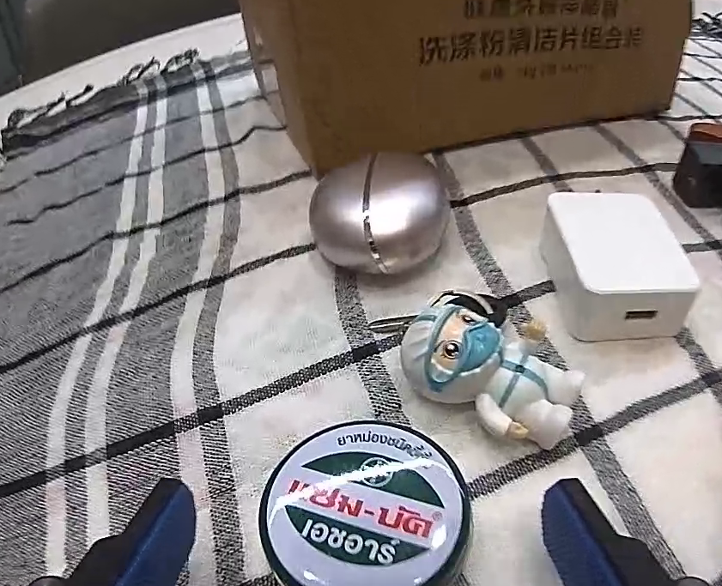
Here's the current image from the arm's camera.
i need the depth for pixel (332, 326)
Options: 17 cm | 12 cm
17 cm
i need the depth for pixel (117, 377)
Options: 17 cm | 24 cm
17 cm
i need the depth for pixel (477, 377)
Options: 19 cm | 13 cm
13 cm
i need the depth for pixel (521, 117)
Options: 25 cm | 11 cm
25 cm
i need the depth for pixel (173, 133)
Options: 30 cm | 50 cm
30 cm
